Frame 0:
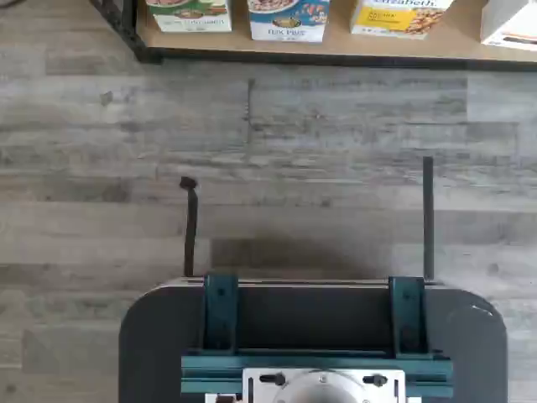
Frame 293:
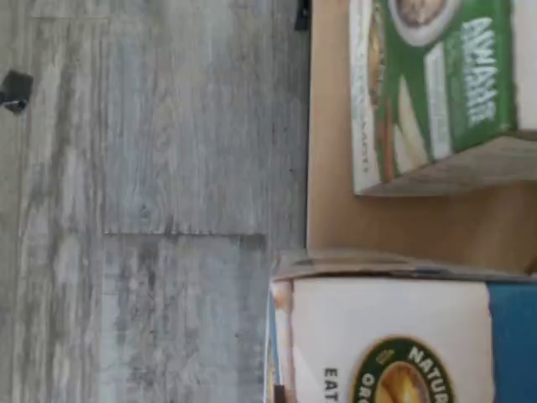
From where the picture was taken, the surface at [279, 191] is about 41.2 cm away.
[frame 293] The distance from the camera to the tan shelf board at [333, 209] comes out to 33.3 cm.
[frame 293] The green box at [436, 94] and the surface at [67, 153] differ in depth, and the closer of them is the green box at [436, 94].
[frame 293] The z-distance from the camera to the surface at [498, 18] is 13.3 cm.
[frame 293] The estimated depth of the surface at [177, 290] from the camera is 40.6 cm.
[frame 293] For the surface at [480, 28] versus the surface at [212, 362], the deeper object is the surface at [212, 362].
